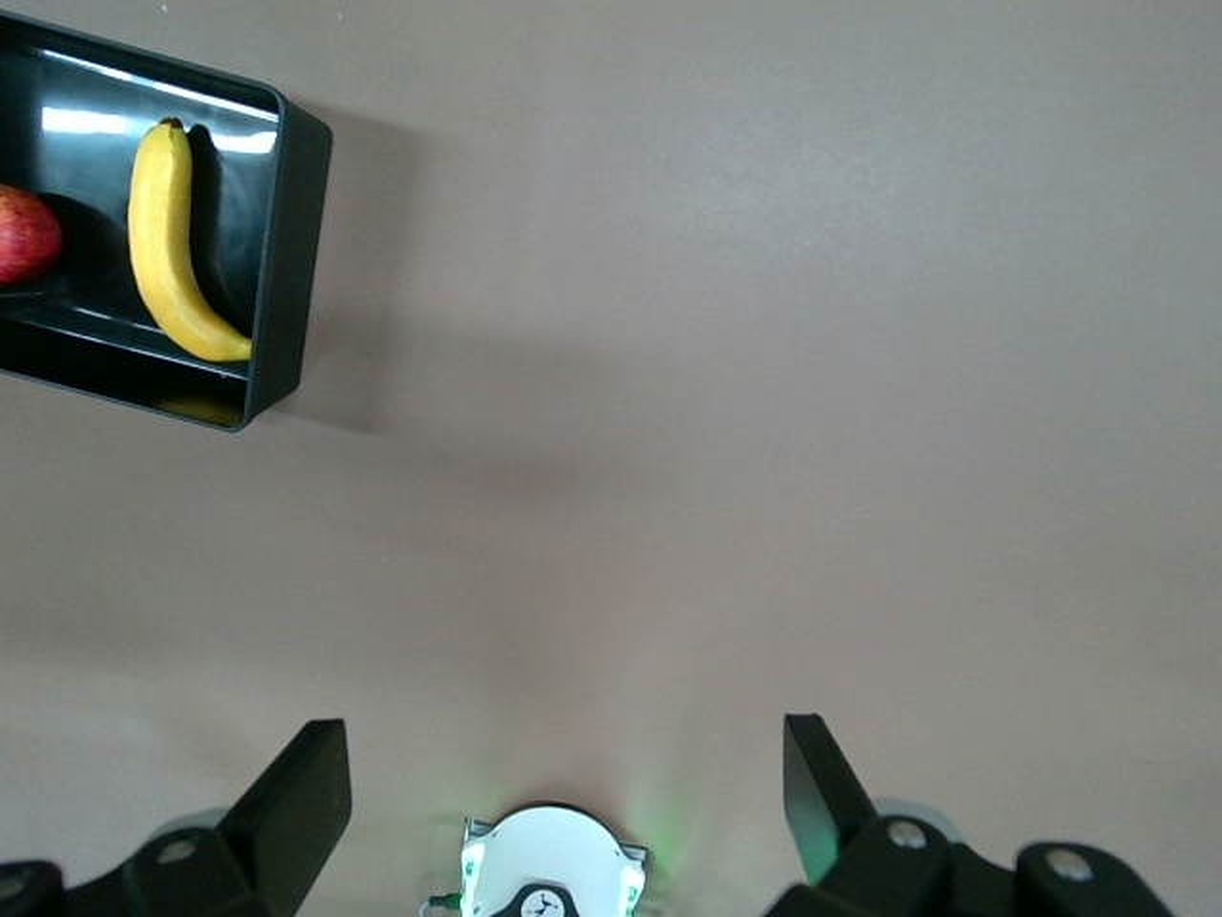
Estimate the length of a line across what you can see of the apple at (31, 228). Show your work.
Real span ≈ 6.5 cm
Edge pixels: (31, 193), (31, 279)
Span in the image = 279 − 193 = 86 px
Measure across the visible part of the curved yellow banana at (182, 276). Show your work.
Real span ≈ 16.6 cm
Edge pixels: (141, 143), (208, 360)
Span in the image = √((208 − 141)² + (360 − 143)²) = 227 px
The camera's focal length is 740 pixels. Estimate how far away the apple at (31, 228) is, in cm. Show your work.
Depth = focal length × real span ÷ span in the image = 740 × 6.5 ÷ 86 = 55.9 cm
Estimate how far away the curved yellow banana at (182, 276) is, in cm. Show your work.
Depth = focal length × real span ÷ span in the image = 740 × 16.6 ÷ 227 = 54.1 cm
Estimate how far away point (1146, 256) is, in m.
0.57
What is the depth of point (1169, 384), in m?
0.59
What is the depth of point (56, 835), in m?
0.80
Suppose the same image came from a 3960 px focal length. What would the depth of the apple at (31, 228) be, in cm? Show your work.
Depth = focal length × real span ÷ span in the image = 3960 × 6.5 ÷ 86 = 299.3 cm
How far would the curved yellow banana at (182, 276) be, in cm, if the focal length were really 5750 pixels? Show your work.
Depth = focal length × real span ÷ span in the image = 5750 × 16.6 ÷ 227 = 420.5 cm
